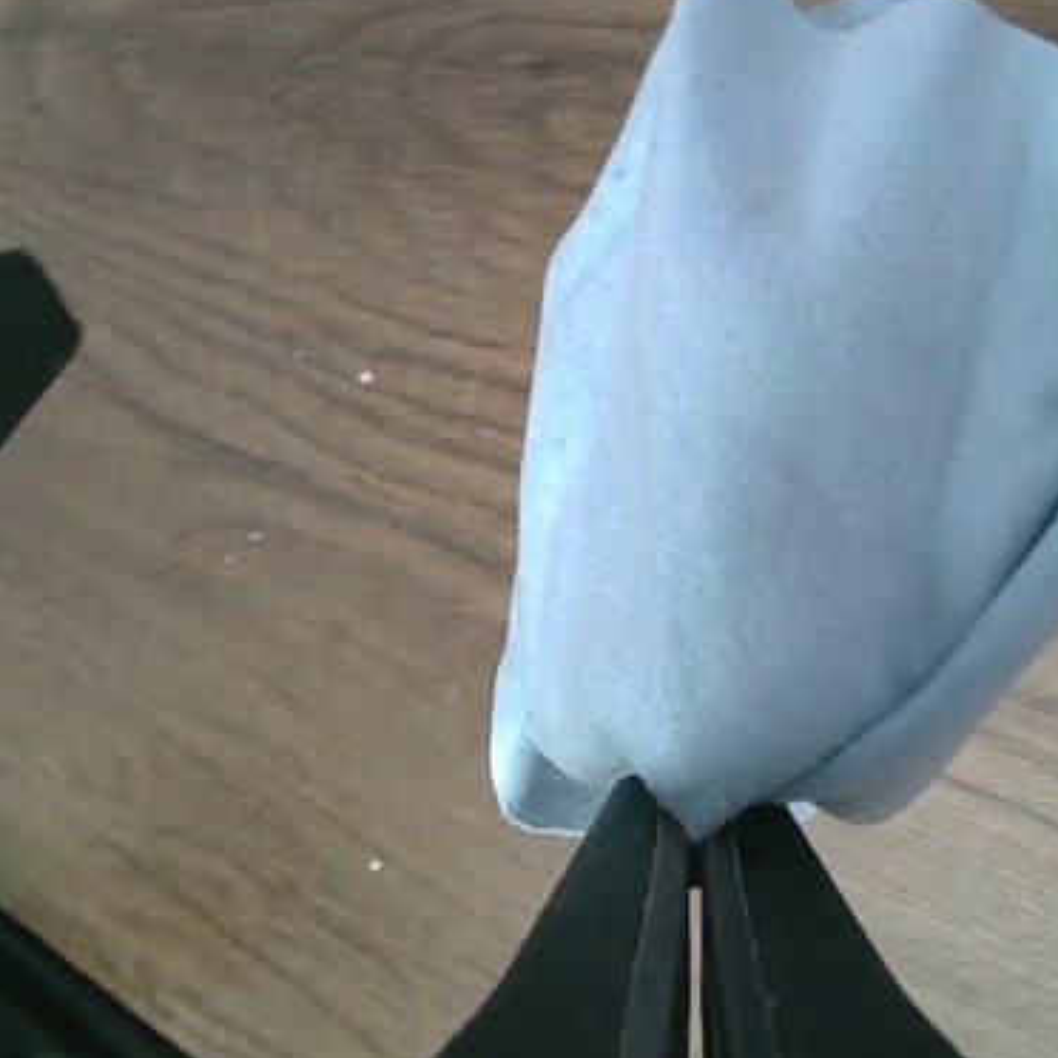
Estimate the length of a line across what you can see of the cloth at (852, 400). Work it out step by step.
Actual span: about 6.7 cm
Endpoints: (668, 807), (1020, 33)
Span in the image = sqrt((1020 - 668)^2 + (807 - 33)^2) = 850 px
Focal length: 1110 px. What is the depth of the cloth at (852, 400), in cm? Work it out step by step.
Distance from the camera = focal length * actual span / span in the image = 1110 * 6.7 / 850 = 8.7 cm
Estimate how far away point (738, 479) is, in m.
0.080
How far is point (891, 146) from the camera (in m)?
0.085
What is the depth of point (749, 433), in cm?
8.0
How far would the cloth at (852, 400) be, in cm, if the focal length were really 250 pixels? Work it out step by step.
Distance from the camera = focal length * actual span / span in the image = 250 * 6.7 / 850 = 2.0 cm
